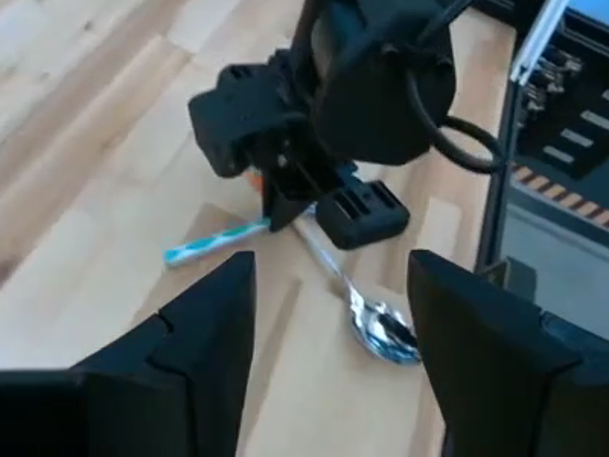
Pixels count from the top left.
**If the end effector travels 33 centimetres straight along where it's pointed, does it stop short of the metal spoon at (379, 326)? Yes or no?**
no

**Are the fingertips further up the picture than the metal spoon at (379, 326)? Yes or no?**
yes

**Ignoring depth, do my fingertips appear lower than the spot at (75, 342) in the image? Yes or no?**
no

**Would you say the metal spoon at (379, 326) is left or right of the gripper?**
right

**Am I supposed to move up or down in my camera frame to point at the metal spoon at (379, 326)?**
down

